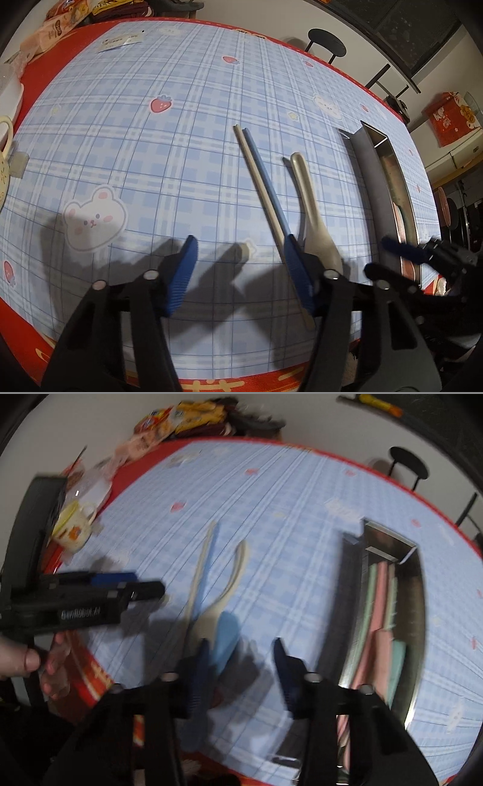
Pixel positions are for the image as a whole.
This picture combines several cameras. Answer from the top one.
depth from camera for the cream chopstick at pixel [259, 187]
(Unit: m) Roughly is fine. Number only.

0.18

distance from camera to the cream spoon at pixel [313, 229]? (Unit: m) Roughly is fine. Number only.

0.17

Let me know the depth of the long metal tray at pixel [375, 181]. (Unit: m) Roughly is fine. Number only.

0.22

